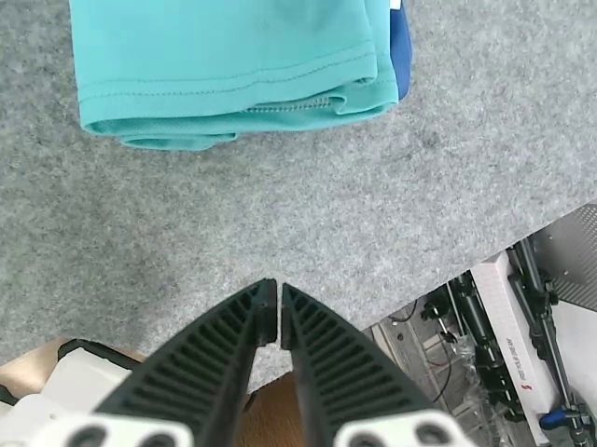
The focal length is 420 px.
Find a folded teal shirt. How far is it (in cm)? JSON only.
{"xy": [224, 65], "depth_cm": 19.6}
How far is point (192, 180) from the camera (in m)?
0.255
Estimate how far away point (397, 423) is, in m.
0.077
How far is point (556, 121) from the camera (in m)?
0.318
